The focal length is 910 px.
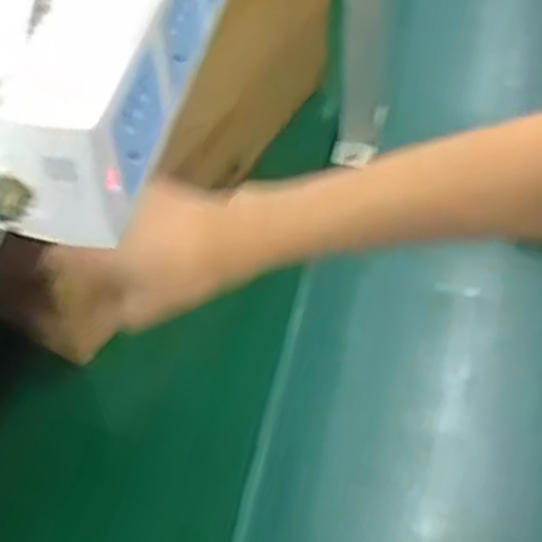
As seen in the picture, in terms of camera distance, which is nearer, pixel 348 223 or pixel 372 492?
pixel 348 223

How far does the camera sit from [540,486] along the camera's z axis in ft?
2.599

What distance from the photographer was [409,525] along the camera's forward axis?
0.773 m

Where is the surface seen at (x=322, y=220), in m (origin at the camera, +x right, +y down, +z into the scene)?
(0.028, -0.028, 0.497)

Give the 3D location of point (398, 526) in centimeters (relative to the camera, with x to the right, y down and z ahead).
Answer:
(10.8, 21.5, 77.2)

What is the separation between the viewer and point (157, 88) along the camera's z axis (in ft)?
0.855

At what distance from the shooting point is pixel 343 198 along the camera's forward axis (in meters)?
0.489

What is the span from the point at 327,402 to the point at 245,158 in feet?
1.002

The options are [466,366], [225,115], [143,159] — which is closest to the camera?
[143,159]

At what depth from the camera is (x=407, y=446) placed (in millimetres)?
814

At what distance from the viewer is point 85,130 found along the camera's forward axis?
22.1 centimetres

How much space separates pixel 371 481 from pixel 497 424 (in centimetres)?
13.1

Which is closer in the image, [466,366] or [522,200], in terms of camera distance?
[522,200]

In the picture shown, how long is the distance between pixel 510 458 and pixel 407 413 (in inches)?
3.81

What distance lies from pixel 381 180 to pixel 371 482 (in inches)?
15.28

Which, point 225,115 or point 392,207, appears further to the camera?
point 225,115

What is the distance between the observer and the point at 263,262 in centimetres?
51.8

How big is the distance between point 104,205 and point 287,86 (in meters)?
0.730

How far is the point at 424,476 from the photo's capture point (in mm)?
798

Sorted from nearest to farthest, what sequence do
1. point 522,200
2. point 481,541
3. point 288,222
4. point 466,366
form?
point 522,200 → point 288,222 → point 481,541 → point 466,366

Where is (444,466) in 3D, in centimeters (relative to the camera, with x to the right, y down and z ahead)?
(15.3, 17.1, 80.5)

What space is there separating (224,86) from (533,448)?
0.459 metres

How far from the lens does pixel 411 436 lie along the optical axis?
0.819 meters
